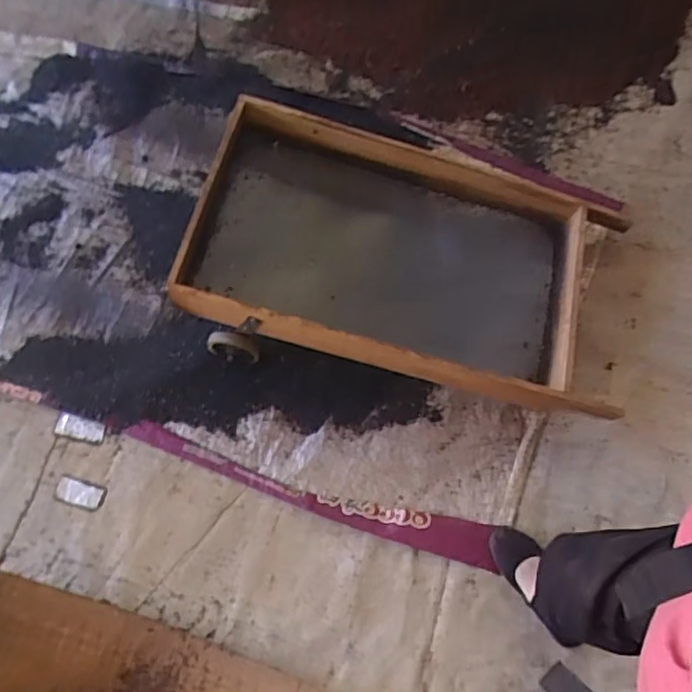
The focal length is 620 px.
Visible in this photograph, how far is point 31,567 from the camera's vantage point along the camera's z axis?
1.28m

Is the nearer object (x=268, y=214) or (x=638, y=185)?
(x=268, y=214)

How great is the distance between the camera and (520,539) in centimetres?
126.4

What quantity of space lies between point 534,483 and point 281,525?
55.2 centimetres

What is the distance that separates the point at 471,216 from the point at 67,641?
131.1cm

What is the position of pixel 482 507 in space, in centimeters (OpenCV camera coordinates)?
(28.9, 34.2, 130.7)

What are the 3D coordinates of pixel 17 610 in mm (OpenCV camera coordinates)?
(-624, 502, 1172)

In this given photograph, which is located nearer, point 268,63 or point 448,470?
point 448,470

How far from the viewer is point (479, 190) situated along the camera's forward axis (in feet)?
5.10

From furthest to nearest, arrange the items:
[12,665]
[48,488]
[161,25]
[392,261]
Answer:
[161,25], [392,261], [48,488], [12,665]

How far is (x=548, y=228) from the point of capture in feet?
5.25

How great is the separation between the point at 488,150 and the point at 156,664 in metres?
1.49

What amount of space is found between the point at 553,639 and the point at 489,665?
0.442ft

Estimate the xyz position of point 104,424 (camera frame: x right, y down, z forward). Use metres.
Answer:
(-0.546, 0.178, 1.397)

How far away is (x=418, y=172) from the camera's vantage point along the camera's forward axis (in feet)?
5.02

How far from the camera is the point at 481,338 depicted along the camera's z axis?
1468mm

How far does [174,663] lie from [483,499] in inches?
27.46

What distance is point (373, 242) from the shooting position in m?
1.52

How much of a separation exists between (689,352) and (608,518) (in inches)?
18.50

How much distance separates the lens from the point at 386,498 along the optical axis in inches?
51.87

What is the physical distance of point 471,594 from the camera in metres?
1.24

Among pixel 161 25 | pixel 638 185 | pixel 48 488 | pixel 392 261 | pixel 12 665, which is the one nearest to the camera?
pixel 12 665
